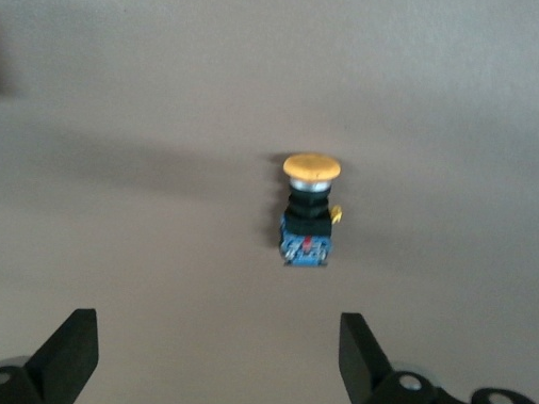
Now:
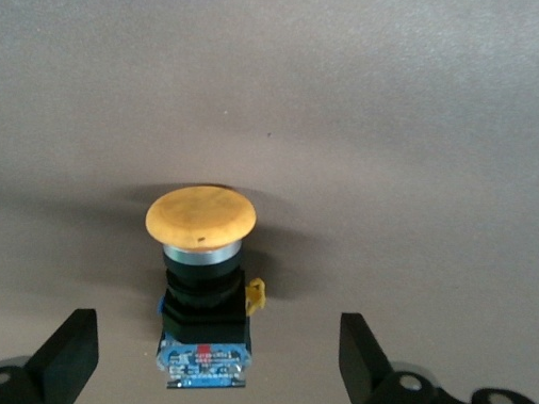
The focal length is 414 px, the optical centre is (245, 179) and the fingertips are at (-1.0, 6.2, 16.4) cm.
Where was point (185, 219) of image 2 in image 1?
[301, 166]
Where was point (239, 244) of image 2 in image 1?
[329, 183]
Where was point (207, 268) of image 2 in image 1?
[311, 192]
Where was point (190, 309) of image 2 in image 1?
[300, 216]
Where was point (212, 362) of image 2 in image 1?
[310, 250]
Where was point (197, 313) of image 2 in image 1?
[304, 218]
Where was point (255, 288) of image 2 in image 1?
[335, 209]
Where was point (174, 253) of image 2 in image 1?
[294, 183]
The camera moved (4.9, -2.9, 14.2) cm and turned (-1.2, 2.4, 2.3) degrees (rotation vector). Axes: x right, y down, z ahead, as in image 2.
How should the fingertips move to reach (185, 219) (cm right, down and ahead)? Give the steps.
Match in image 1: (301, 166)
Lens distortion: small
With the camera's turn undone = (301, 166) rotated by (1.2, -2.4, -2.3) degrees = (283, 156)
Parallax in x = 283 - 185 = 98 px
Pixels from centre = 283 - 245 = 38 px
Depth = (focal length × move right - pixels from centre × move ahead) / parallax = (414 × 4.9 - 38 × 14.2) / 98 = (2028.6 - 539.6) / 98 = 1489 / 98 = 15.2 cm
Right of the camera = (x - centre x) × depth / focal length = (185 - 245) × 15.2 / 414 = -2.2 cm
Down from the camera = (y - centre y) × depth / focal length = (219 - 179) × 15.2 / 414 = 1.5 cm
From the fingertips = (right, down, depth) - fingertips = (-2.2, 1.5, 15.2) - (-1.0, 6.2, 16.4) = (-1.2, -4.7, -1.2) cm
Would closing now pinch that exact spot? no
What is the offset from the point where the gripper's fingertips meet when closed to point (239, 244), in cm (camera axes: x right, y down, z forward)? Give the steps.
Match in image 1: (329, 183)
Lens distortion: small
With the camera's turn undone = (329, 183) rotated by (1.2, -2.4, -2.3) degrees = (311, 171)
Parallax in y = 171 - 244 = -73 px
Pixels from centre = 171 - 179 = -8 px
Depth = (focal length × move down - pixels from centre × move ahead) / parallax = (414 × (-2.9) - (-8) × 14.2) / (-73) = (-1200.6 - (-113.6)) / (-73) = -1087 / (-73) = 14.9 cm
Right of the camera = (x - centre x) × depth / focal length = (239 - 245) × 14.9 / 414 = -0.2 cm
Down from the camera = (y - centre y) × depth / focal length = (244 - 179) × 14.9 / 414 = 2.3 cm
From the fingertips = (right, down, depth) - fingertips = (-0.2, 2.3, 14.9) - (-1.0, 6.2, 16.4) = (0.8, -3.9, -1.5) cm
Would closing now pinch that exact spot? no
